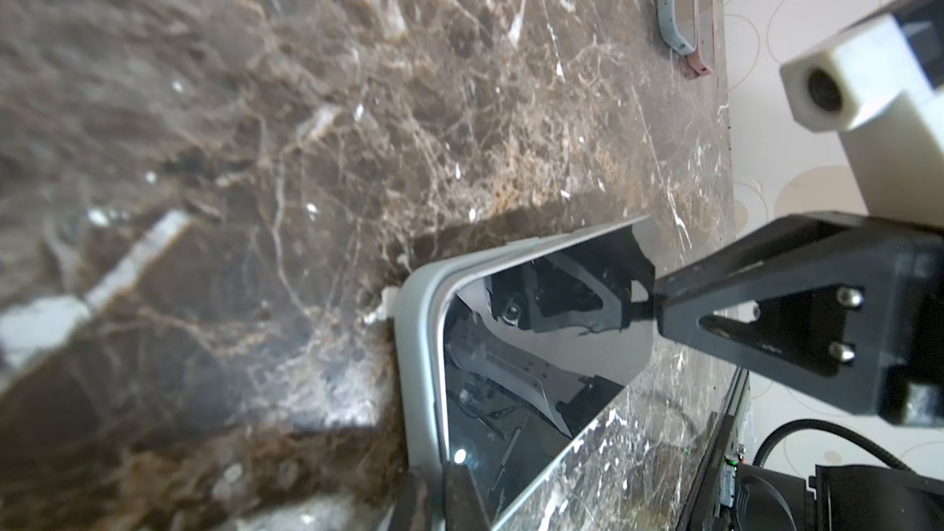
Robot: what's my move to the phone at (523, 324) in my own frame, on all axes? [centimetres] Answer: 2.9 centimeters right, 1.8 centimeters up and 4.0 centimeters forward, gripper frame.
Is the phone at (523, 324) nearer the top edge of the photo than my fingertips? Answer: Yes.
